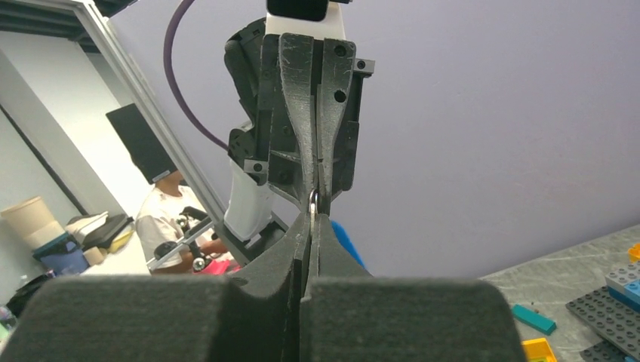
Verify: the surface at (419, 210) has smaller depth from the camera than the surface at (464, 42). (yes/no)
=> no
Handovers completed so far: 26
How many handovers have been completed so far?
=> 26 handovers
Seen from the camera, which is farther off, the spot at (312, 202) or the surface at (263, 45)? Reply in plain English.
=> Of the spot at (312, 202) and the surface at (263, 45), the more distant from the viewpoint is the surface at (263, 45).
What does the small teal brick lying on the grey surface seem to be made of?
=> It seems to be made of plastic.
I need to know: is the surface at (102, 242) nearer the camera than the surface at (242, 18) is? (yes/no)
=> no
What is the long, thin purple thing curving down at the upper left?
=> A cable or tube
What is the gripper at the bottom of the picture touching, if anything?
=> Its tips seem to meet the tips of another gripper, with a small shiny metallic thing between them.
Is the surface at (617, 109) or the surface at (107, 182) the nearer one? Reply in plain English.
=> From the camera's viewpoint, the closer of the surface at (617, 109) and the surface at (107, 182) is the surface at (617, 109).
